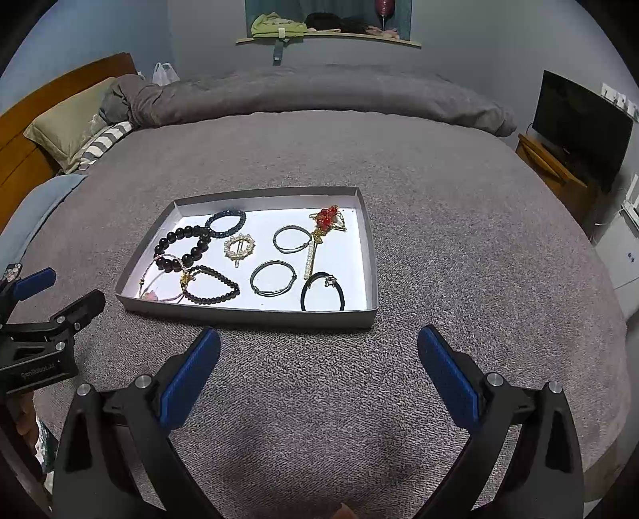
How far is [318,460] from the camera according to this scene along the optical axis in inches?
6.12

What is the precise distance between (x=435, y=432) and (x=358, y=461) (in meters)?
0.072

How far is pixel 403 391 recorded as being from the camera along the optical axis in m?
0.182

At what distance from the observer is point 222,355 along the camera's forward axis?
0.201 m

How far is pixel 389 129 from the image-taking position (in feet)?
1.835

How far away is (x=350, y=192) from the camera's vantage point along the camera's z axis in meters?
0.320

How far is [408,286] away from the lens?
24.4 centimetres

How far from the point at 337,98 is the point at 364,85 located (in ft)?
0.352

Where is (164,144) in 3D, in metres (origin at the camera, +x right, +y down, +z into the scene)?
(-0.478, -0.371, 0.603)

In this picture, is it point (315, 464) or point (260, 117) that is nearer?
point (315, 464)

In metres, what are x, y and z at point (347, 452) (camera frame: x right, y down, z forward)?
(0.026, 0.159, 0.159)

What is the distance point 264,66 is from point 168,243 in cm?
215.5

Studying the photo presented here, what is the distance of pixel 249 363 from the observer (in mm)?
196

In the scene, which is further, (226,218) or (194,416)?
(226,218)

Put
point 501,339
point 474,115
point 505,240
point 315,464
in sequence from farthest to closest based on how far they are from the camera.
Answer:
point 474,115, point 505,240, point 501,339, point 315,464

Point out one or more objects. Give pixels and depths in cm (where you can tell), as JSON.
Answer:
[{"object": "red-and-pearl hairpin", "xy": [319, 235], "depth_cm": 30.4}, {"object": "black hair tie", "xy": [322, 292]}]

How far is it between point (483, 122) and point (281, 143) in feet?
2.319

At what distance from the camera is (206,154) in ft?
1.668
